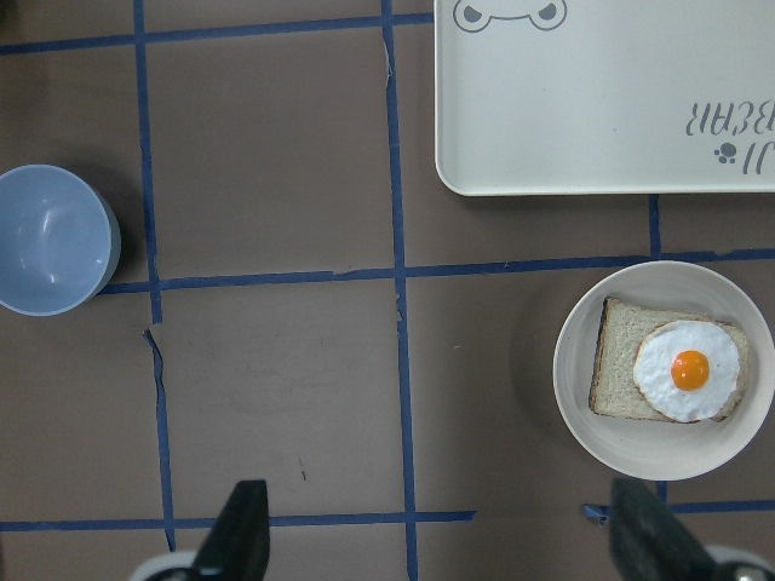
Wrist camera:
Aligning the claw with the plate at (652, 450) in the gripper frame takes 23.2 cm to the right and 12.9 cm down.
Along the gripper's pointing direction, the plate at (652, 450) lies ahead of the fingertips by 35.2 cm.
